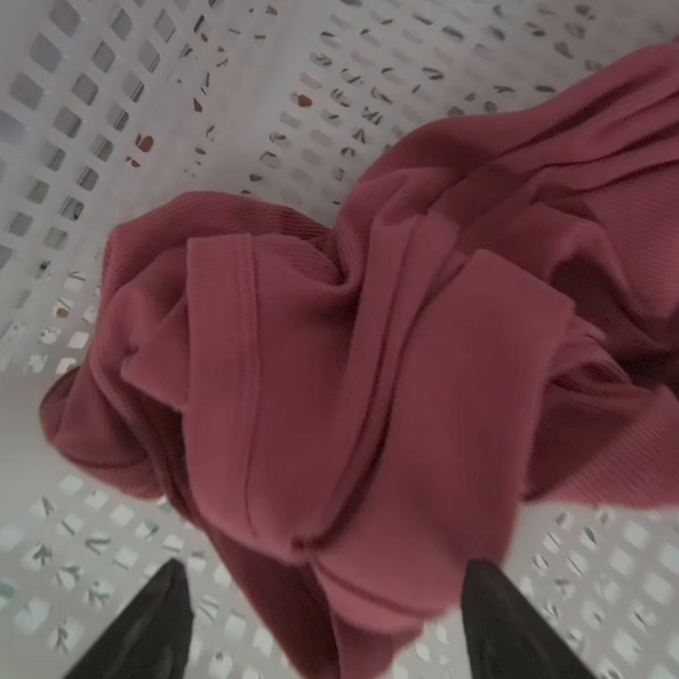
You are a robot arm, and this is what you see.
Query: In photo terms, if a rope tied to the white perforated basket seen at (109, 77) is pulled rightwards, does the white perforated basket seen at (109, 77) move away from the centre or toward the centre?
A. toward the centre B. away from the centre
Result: A.
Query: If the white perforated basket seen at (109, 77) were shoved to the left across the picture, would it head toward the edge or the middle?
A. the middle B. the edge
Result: B.
